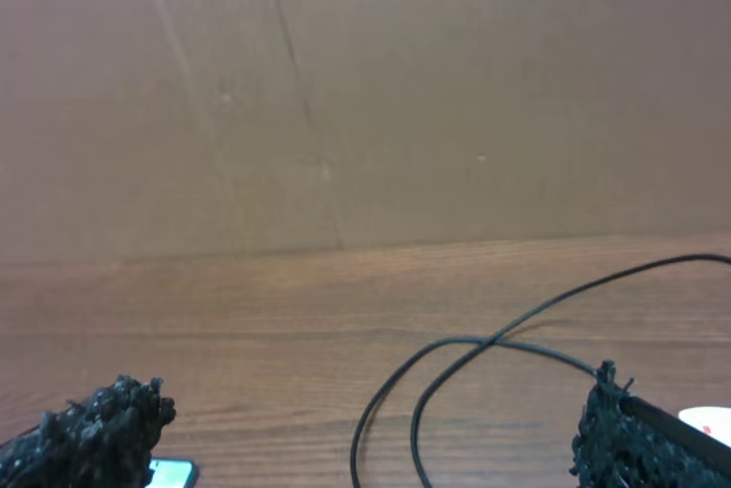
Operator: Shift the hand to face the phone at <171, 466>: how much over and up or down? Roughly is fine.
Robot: 7 inches to the left, 10 inches down.
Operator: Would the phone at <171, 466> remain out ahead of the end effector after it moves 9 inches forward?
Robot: No.
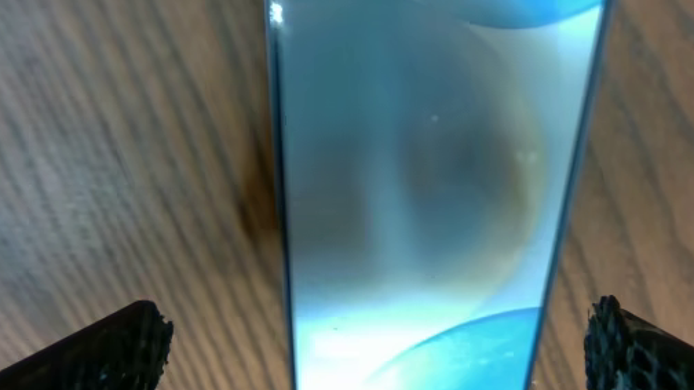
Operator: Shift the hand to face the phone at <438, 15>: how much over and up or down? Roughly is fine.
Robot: 0 inches to the right, 2 inches up.
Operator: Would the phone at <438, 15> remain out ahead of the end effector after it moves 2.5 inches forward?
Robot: No.
